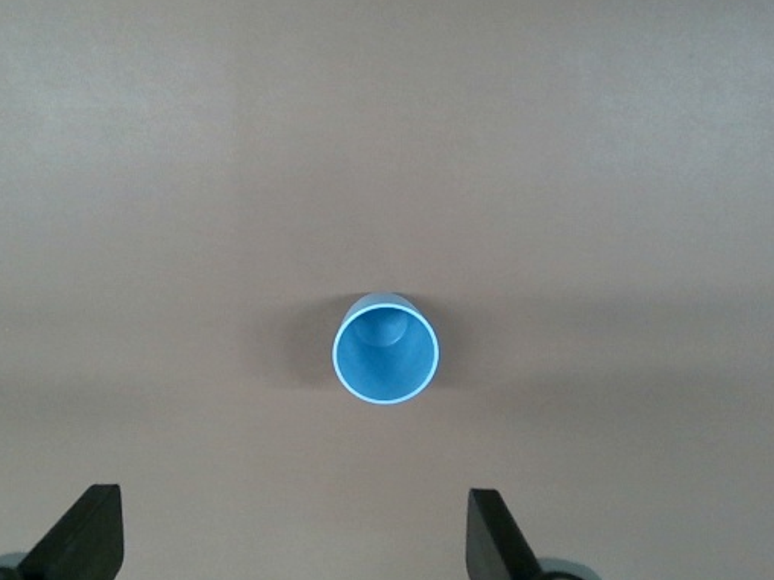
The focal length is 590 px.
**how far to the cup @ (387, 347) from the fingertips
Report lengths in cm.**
37.4

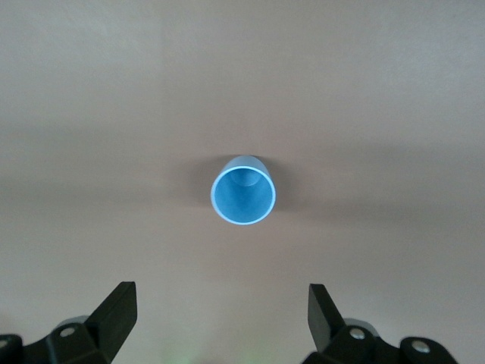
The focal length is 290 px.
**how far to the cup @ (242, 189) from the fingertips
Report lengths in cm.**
29.5

